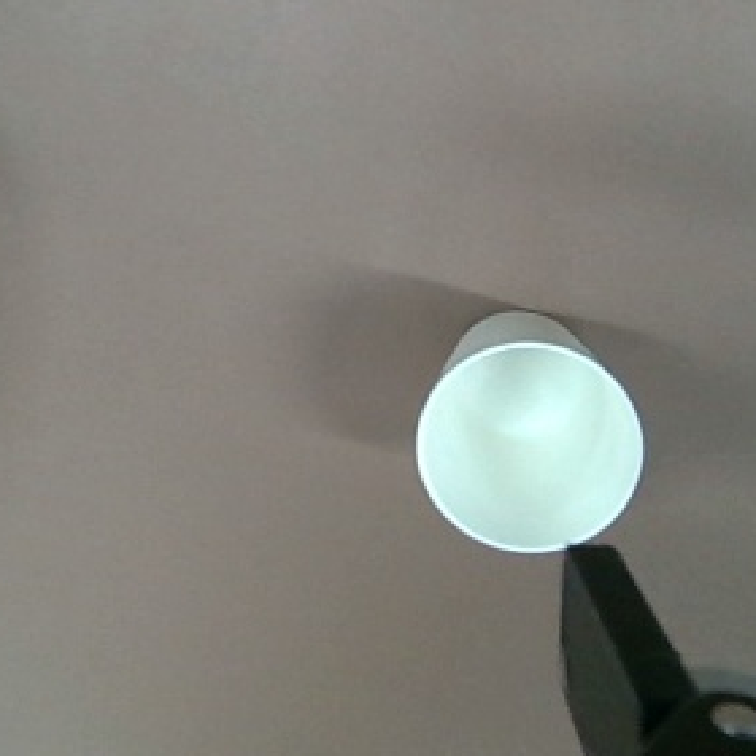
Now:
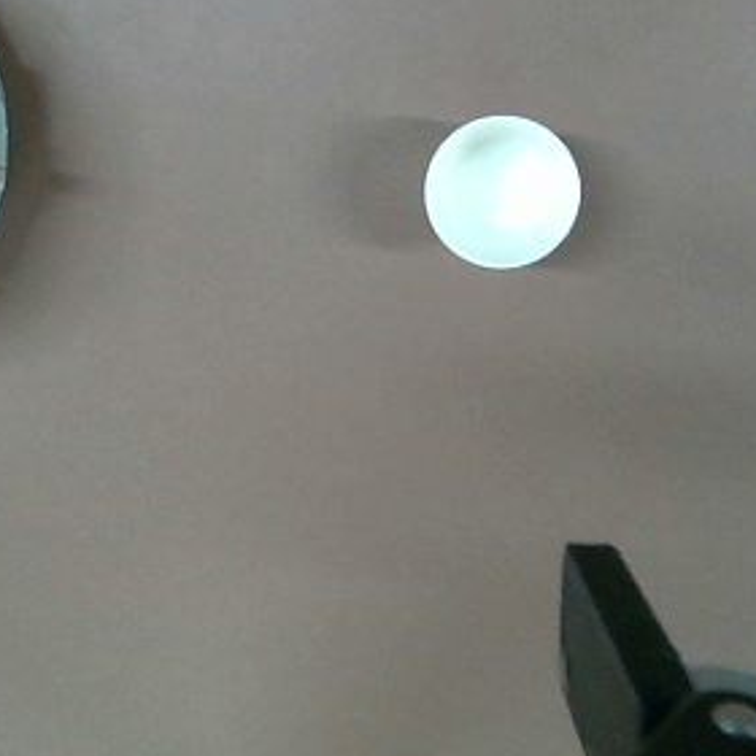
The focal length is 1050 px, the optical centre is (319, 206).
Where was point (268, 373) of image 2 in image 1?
[188, 574]
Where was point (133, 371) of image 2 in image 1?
[13, 545]
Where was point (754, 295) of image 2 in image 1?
out of view
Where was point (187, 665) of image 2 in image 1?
out of view
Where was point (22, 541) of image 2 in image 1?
out of view
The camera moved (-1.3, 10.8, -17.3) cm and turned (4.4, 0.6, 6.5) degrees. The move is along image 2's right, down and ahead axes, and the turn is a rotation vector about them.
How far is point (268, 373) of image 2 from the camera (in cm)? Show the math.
Same point in image 1: (188, 574)
Lens distortion: small
Without the rotation = (188, 574) rotated by (-4.4, -0.6, -6.5) degrees = (221, 681)
Parallax in y = 681 - 373 = 308 px
Pixels from centre = 681 - 206 = 475 px
Depth = (focal length * move down - pixels from centre * move ahead) / parallax = (1050 * 10.8 - 475 * (-17.3)) / 308 = (11340 - (-8217.5)) / 308 = 19557.5 / 308 = 63.5 cm
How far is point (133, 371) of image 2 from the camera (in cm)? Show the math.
Same point in image 1: (13, 545)
Lens distortion: small
Without the rotation = (13, 545) rotated by (-4.4, -0.6, -6.5) degrees = (38, 672)
Parallax in y = 672 - 371 = 301 px
Pixels from centre = 672 - 206 = 466 px
Depth = (focal length * move down - pixels from centre * move ahead) / parallax = (1050 * 10.8 - 466 * (-17.3)) / 301 = (11340 - (-8061.8)) / 301 = 19401.8 / 301 = 64.5 cm
